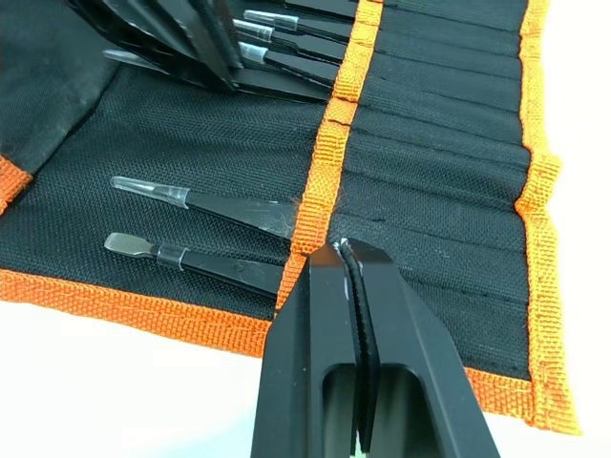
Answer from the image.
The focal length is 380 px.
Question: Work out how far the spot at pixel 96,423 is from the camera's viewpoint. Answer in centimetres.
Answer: 8.6 centimetres

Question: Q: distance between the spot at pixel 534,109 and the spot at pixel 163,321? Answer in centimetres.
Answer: 13.0 centimetres

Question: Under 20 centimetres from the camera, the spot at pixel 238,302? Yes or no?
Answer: Yes

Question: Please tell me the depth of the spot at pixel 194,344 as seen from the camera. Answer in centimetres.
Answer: 9.3 centimetres

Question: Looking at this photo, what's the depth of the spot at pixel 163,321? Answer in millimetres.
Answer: 94 millimetres

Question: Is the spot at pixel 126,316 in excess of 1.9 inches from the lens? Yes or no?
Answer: Yes

